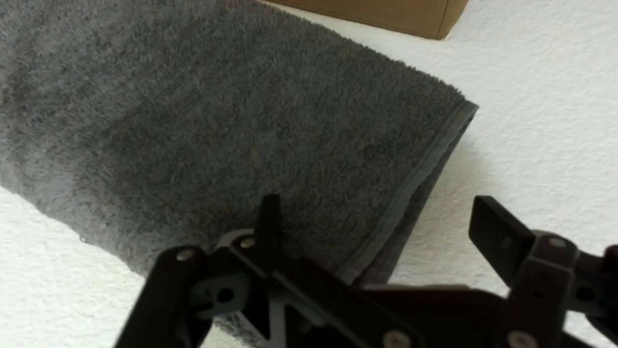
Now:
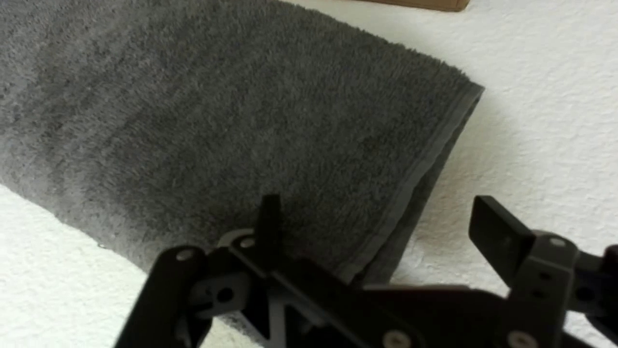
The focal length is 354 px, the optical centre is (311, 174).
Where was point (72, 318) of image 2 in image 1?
[29, 314]
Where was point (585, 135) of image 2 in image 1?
[548, 161]
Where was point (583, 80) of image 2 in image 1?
[548, 112]
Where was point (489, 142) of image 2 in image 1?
[462, 161]
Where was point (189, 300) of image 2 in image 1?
on the gripper
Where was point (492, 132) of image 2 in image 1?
[465, 152]
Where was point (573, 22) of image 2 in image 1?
[541, 59]
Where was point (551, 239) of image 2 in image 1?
on the gripper
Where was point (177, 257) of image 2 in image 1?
on the gripper
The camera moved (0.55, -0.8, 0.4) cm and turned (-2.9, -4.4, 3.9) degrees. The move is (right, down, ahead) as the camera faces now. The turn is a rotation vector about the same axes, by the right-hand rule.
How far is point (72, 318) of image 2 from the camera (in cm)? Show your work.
Match in image 1: (29, 314)
Lens distortion: small
Without the rotation = (29, 314) rotated by (2.9, 4.4, -3.9) degrees = (84, 303)
Parallax in y = 303 - 318 = -15 px
Pixels from centre = 303 - 174 = 129 px
Depth = (focal length · move down - pixels from centre · move ahead) / parallax = (354 · (-0.8) - 129 · 0.4) / (-15) = (-283.2 - 51.6) / (-15) = -334.8 / (-15) = 22.3 cm
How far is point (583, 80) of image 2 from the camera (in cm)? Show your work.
Match in image 1: (548, 112)
Lens distortion: small
Without the rotation = (548, 112) rotated by (2.9, 4.4, -3.9) degrees = (587, 71)
Parallax in y = 71 - 80 = -9 px, too small to triangulate
Depth by eye ≈ 24.1 cm
